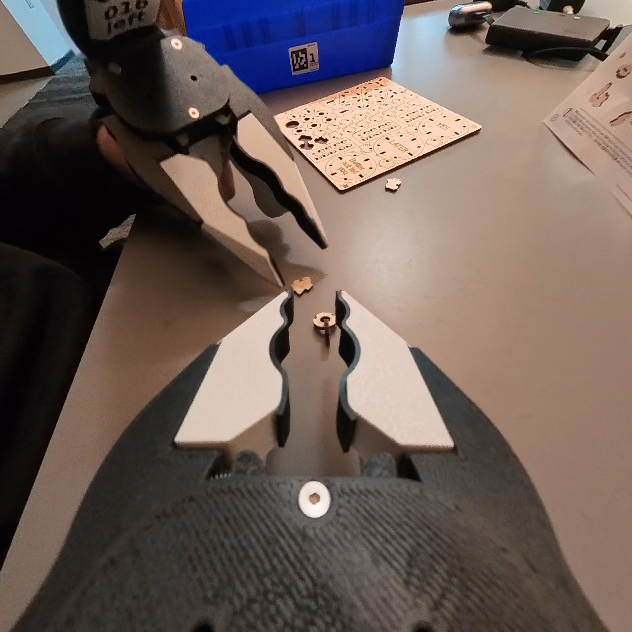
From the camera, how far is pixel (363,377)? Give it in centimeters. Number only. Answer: 8.1
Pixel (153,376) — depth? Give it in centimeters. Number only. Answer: 18.8
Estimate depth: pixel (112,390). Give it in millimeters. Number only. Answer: 185
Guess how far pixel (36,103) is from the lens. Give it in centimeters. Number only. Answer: 243.6
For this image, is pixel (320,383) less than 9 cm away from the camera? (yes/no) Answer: no
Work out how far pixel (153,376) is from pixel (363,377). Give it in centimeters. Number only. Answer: 17.0
